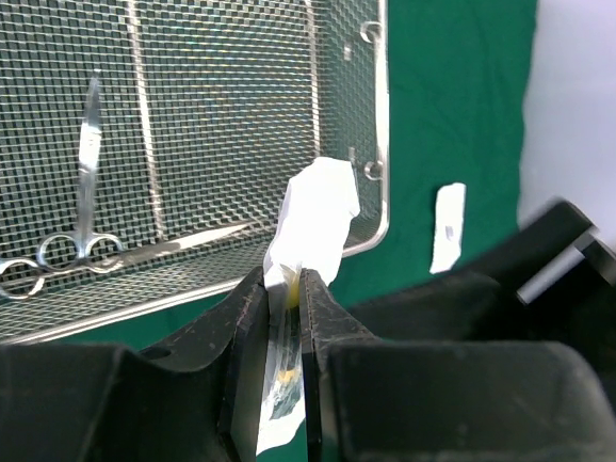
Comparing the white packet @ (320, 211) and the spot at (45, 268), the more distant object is the spot at (45, 268).
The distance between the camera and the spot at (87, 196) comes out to 11.0 inches.
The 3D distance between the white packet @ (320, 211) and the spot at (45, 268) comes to 8.6 inches.
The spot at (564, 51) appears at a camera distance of 23.3 inches.
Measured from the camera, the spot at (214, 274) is 12.0 inches away.
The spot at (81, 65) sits 10.5 inches from the camera.
